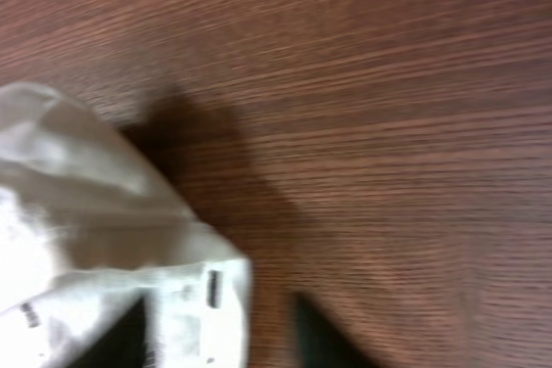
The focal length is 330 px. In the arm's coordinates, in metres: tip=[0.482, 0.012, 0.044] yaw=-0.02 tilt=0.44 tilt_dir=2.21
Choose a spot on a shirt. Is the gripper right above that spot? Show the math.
Shirt: at (58, 204)
Spot straight below the gripper: (262, 251)
Offset right in the image ≈ -0.047 m
Offset up in the image ≈ 0.028 m
Image right, in the arm's axes = (cos(yaw), sin(yaw)) = (cos(-0.02), sin(-0.02)) = (1.000, -0.020)
Image up, in the arm's axes = (-sin(yaw), cos(yaw)) = (0.020, 1.000)
Move = offset right · image right + offset up · image up = -0.047 · (1.000, -0.020) + 0.028 · (0.020, 1.000) = (-0.046, 0.029) m
New position = tip + move = (0.482, 0.012) + (-0.046, 0.029) = (0.436, 0.041) m
Distance to move = √((-0.046)² + 0.029²) = 0.054 m
Lined up (within 0.02 m)? 0.054 ≥ 0.02, so no
